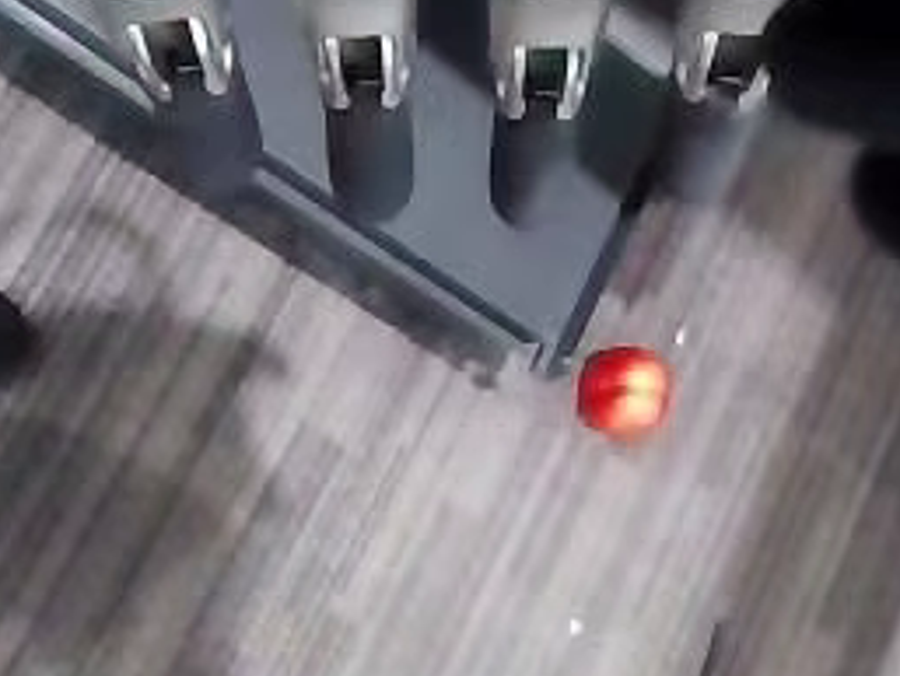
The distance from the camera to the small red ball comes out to twenty-seven inches.
